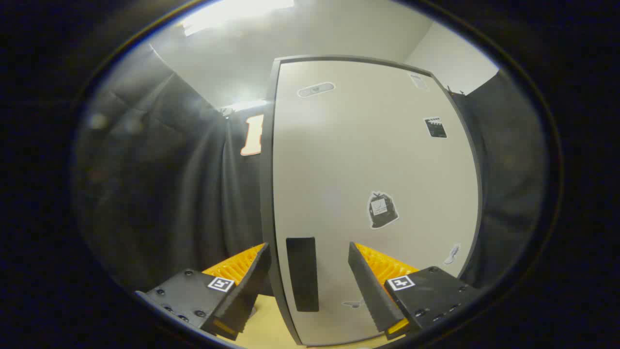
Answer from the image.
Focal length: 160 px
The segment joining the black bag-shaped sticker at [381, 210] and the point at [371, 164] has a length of 0.06 metres.
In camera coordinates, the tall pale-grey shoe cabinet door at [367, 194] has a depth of 0.16 metres.
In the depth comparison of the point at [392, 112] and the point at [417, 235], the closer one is the point at [417, 235].
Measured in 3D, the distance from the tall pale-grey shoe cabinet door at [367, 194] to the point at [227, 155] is 0.97 metres.
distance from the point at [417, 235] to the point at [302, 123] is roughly 0.21 metres
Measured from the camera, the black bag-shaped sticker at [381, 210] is 0.16 metres away.
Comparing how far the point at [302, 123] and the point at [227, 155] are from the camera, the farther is the point at [227, 155].
